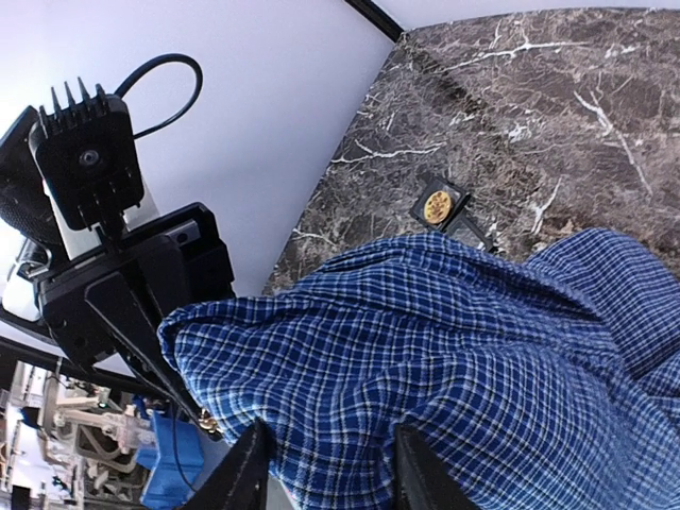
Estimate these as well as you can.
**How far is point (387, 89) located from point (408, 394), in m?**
Just about 0.685 m.

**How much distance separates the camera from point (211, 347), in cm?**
About 10.9 cm.

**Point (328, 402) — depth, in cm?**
About 9.4 cm.

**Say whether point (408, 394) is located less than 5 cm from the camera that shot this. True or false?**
False

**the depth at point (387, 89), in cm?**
Close to 66.6 cm.

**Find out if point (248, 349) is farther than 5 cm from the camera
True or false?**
True

